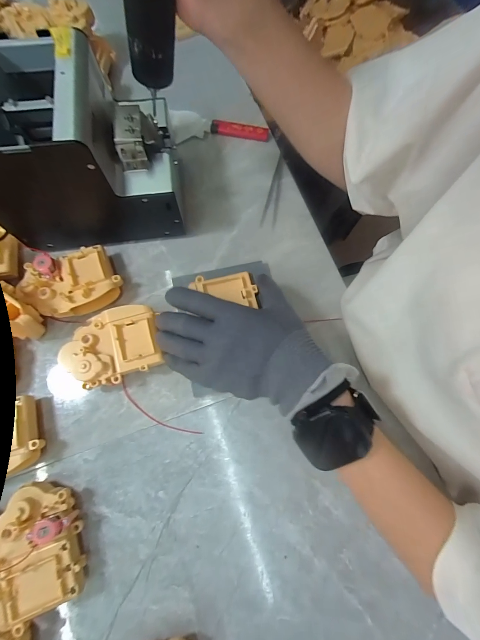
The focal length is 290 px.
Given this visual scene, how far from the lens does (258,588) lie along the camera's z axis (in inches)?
10.48

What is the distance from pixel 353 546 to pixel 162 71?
449mm

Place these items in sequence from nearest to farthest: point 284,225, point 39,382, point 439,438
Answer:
point 439,438, point 39,382, point 284,225

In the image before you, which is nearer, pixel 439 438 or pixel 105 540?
pixel 439 438

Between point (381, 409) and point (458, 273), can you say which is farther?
point (381, 409)

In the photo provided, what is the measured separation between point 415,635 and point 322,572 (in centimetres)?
9.6

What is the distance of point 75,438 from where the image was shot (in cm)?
30.1

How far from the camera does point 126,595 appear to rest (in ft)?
0.872

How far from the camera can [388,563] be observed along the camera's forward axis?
27.5cm

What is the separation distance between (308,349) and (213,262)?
17.0cm

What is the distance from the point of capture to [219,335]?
24.4 cm

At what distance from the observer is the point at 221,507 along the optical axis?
0.286 metres

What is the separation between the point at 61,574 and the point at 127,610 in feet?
0.231

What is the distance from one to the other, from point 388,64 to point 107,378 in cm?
39.2

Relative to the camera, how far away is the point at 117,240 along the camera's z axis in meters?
0.353

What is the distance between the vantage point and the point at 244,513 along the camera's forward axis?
284 millimetres

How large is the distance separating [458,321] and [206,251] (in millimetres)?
261

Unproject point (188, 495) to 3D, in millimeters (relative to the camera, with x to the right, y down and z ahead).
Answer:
(-51, 173, 288)

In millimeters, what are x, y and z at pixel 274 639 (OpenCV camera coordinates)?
(31, 282, 257)

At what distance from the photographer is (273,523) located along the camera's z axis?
0.921 ft

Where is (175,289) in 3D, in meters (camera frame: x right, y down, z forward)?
(-0.060, -0.028, 0.269)

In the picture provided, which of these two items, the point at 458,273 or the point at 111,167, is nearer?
the point at 458,273

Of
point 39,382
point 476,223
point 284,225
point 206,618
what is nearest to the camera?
point 476,223
